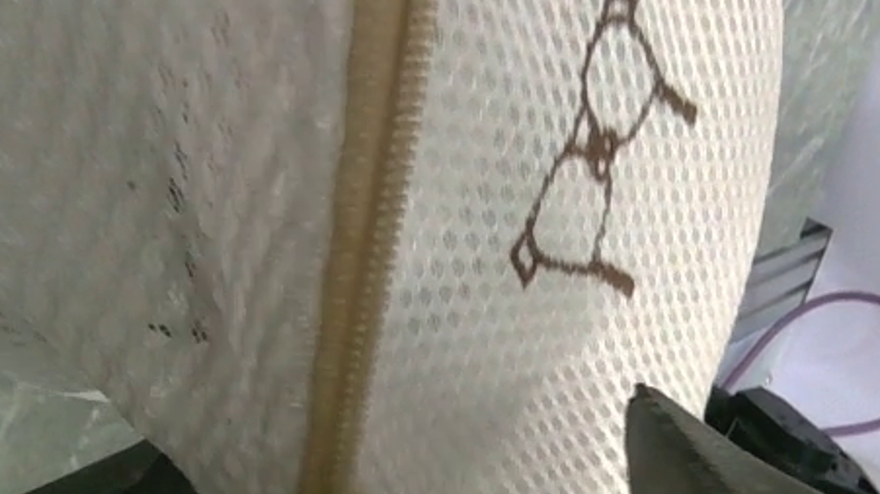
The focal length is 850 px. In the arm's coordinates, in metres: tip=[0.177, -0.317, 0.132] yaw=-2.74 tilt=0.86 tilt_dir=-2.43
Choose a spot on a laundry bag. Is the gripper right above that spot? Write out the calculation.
Laundry bag: pixel (252, 116)
Spot straight below the gripper: (110, 170)
Gap right in the picture ≈ -0.031 m, after correcting for the viewing angle (in raw pixels, the point is right of the landing spot)
Gap up in the picture ≈ 0.067 m
Picture right, in the arm's axes = (cos(yaw), sin(yaw)) = (cos(-2.74), sin(-2.74)) = (-0.920, -0.391)
Picture up, in the arm's axes = (-sin(yaw), cos(yaw)) = (0.391, -0.920)
Move = gap right · picture right + gap up · picture up = -0.031 · (-0.920, -0.391) + 0.067 · (0.391, -0.920) = (0.055, -0.050) m
Target = tip + move = (0.177, -0.317) + (0.055, -0.050) = (0.232, -0.367) m
Length of the move = √(0.055² + (-0.050)²) = 0.074 m
Lined up (within 0.02 m)? 0.074 ≥ 0.02, so no
